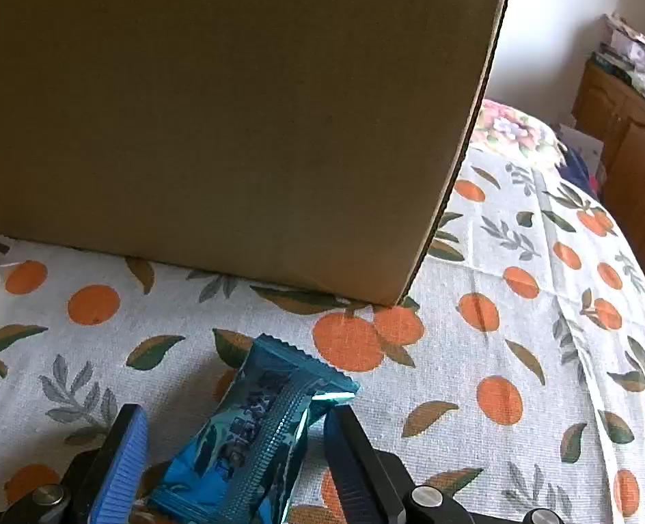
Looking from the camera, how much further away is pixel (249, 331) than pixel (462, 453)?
2.1 centimetres.
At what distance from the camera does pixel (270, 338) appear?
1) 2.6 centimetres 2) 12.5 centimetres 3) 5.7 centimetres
2
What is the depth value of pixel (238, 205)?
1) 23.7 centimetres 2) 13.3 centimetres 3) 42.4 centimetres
2
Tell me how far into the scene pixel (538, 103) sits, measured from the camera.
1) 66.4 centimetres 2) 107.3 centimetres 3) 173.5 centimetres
3
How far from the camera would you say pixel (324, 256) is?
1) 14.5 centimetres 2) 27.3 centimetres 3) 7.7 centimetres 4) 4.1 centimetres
1
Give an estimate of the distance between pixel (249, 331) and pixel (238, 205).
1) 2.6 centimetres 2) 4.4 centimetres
2
